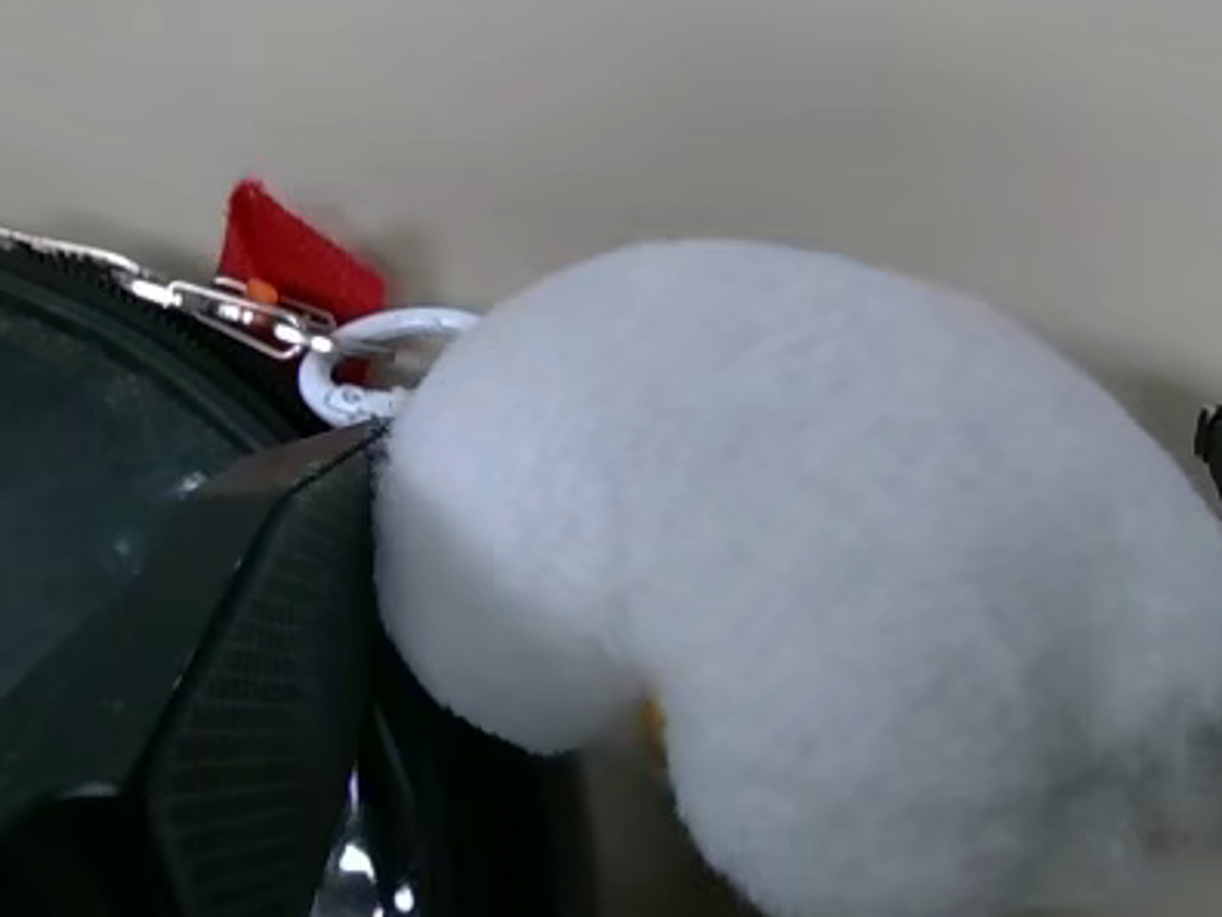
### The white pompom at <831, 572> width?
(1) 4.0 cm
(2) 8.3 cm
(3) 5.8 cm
1

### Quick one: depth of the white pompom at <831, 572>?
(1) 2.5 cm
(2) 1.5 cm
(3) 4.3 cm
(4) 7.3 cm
4

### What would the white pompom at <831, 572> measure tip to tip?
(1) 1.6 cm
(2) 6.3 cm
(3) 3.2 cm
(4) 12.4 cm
2

